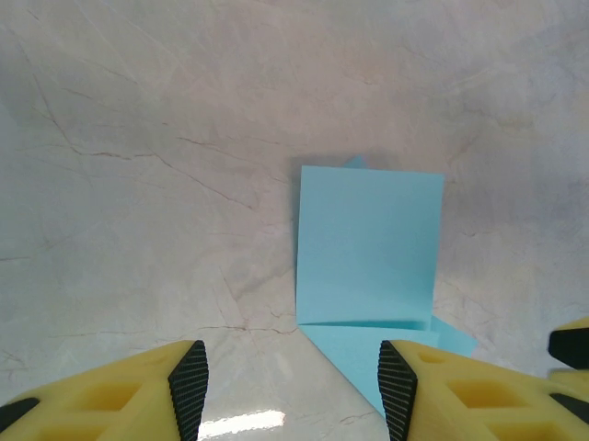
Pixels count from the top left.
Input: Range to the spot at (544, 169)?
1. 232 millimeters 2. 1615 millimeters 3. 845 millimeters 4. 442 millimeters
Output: 4.
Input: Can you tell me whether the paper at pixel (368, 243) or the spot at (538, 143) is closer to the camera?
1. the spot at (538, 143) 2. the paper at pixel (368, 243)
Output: 2.
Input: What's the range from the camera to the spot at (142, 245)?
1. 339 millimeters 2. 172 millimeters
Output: 2.
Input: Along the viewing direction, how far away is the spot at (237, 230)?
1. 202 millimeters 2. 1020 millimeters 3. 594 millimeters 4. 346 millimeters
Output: 1.
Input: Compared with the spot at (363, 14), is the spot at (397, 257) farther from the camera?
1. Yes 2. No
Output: 2.
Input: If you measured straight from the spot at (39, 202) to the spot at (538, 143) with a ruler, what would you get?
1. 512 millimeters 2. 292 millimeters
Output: 1.
